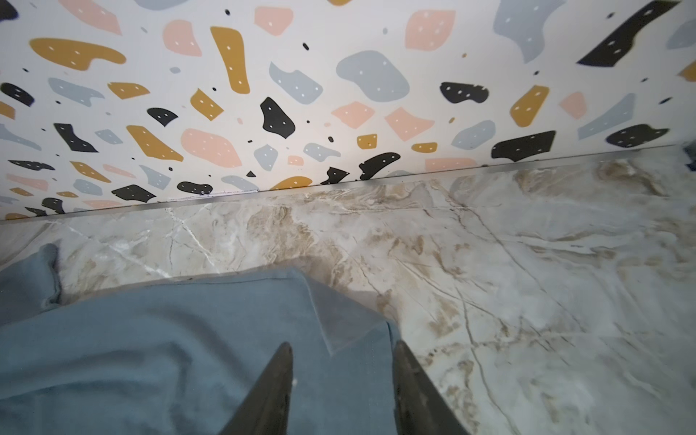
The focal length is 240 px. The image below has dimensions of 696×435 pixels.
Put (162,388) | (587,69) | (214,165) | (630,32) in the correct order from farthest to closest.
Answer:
(214,165), (162,388), (587,69), (630,32)

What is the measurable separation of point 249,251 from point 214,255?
1.74 inches

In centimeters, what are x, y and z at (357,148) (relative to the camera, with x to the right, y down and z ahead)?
(1.5, -6.7, 26.2)

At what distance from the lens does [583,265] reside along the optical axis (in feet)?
0.65

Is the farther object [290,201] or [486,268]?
[290,201]

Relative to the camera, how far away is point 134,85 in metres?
0.21

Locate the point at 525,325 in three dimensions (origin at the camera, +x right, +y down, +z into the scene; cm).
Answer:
(14.0, 7.9, 18.8)

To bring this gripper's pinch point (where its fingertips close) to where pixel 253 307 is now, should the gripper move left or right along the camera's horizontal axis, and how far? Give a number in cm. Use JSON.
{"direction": "left", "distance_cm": 8.7}

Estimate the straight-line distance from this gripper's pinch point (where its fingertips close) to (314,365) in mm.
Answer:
133

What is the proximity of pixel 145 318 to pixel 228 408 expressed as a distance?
0.443 ft

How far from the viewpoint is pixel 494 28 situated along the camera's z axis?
0.543 ft

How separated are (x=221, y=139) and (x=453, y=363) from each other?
29.0 cm

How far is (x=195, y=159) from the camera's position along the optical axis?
0.29 m

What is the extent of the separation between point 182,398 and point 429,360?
0.707 feet

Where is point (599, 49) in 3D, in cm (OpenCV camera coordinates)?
(18.2, -11.0, 17.4)

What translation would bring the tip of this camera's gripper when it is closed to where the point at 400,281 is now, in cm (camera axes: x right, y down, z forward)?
(5.3, 0.6, 12.8)

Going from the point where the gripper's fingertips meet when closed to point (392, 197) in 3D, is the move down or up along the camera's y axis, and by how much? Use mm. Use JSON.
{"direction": "up", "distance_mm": 68}

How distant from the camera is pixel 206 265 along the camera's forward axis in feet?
0.90

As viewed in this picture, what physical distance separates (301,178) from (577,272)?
0.28m

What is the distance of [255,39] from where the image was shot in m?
0.18

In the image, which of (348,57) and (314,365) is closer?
(348,57)

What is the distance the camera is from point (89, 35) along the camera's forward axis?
0.18m

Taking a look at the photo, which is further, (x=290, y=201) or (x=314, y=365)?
(x=290, y=201)

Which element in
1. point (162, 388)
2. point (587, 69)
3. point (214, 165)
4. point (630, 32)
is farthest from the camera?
point (214, 165)

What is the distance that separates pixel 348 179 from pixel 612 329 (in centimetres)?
25.7

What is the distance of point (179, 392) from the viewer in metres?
0.22

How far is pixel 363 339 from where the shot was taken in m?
0.21
